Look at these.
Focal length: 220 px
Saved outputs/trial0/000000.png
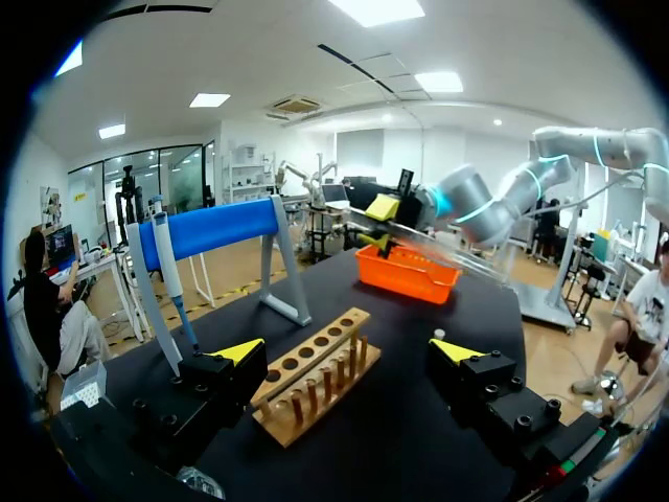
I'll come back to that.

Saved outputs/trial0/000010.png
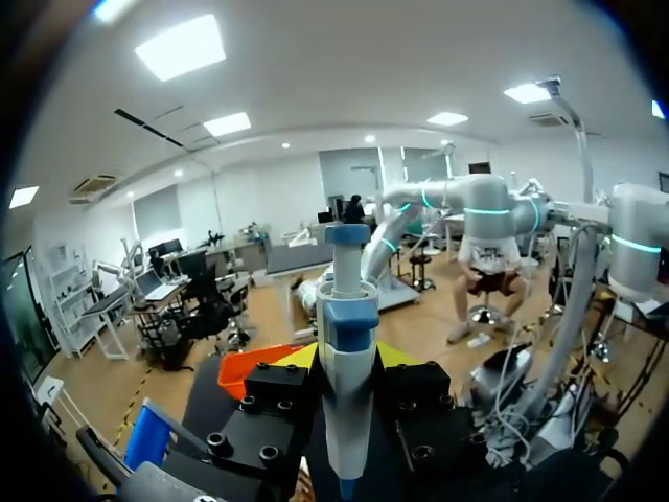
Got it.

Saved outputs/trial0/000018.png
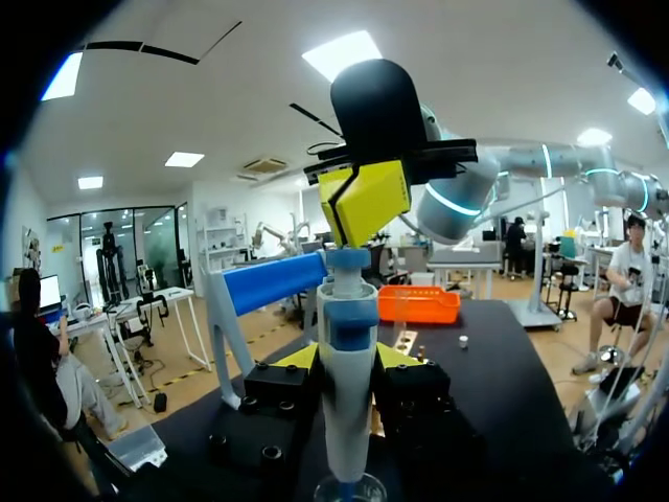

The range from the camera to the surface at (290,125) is two hundred fifty-six centimetres.
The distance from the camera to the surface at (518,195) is three hundred ninety-one centimetres.
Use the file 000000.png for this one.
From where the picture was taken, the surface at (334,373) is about thirty-two centimetres away.
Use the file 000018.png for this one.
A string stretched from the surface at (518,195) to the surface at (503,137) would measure one hundred ninety-one centimetres.
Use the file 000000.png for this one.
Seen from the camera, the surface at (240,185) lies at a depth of four hundred eighteen centimetres.
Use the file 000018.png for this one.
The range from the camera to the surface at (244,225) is four hundred eighty-nine centimetres.
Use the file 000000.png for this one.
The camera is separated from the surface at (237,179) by four hundred eleven centimetres.
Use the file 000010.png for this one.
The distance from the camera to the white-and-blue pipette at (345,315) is eight centimetres.
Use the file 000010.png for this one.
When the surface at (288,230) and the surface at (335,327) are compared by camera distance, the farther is the surface at (288,230).
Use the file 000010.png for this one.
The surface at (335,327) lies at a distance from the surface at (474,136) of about five hundred ninety-nine centimetres.
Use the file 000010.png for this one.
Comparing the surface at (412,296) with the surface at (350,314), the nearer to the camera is the surface at (350,314).
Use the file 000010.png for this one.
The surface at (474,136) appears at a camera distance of four hundred thirteen centimetres.
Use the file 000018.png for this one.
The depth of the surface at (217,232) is four hundred thirty centimetres.
